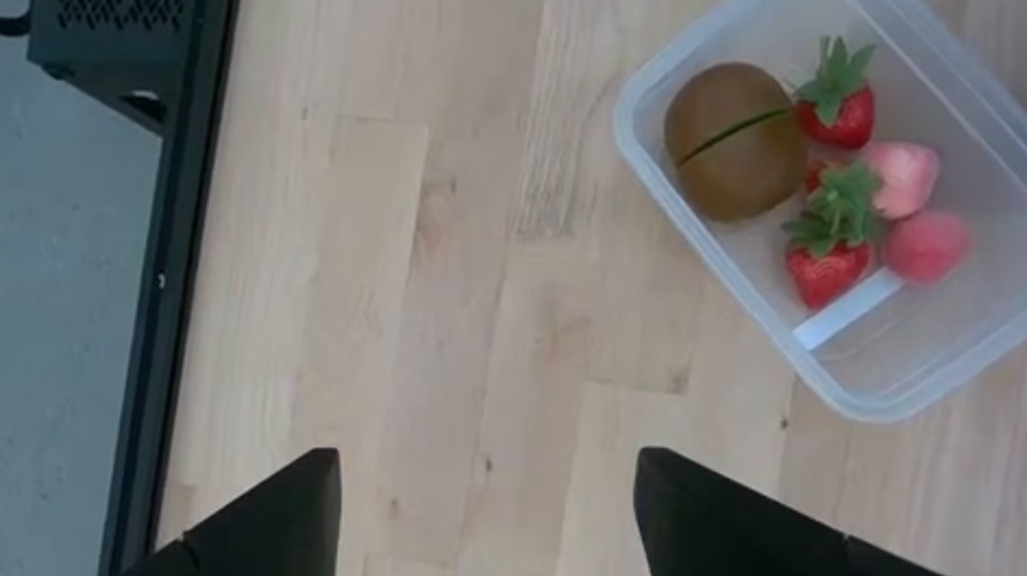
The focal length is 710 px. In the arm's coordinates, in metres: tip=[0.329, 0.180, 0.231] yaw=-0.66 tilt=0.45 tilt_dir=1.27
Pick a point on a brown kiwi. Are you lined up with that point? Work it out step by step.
Brown kiwi: at (736, 142)
Spot straight below the gripper: (534, 435)
Error right in the image ≈ 0.084 m
Error up in the image ≈ 0.120 m
Image right, in the arm's axes = (cos(yaw), sin(yaw)) = (cos(-0.66), sin(-0.66)) = (0.790, -0.613)
Image up, in the arm's axes = (-sin(yaw), cos(yaw)) = (0.613, 0.790)
Move = error right × image right + error up × image up = 0.084 × (0.790, -0.613) + 0.120 × (0.613, 0.790) = (0.140, 0.043) m
Target = tip + move = (0.329, 0.180) + (0.140, 0.043) = (0.469, 0.223) m
Length of the move = √(0.140² + 0.043²) = 0.146 m
Lined up (within 0.02 m)? 0.146 ≥ 0.02, so no
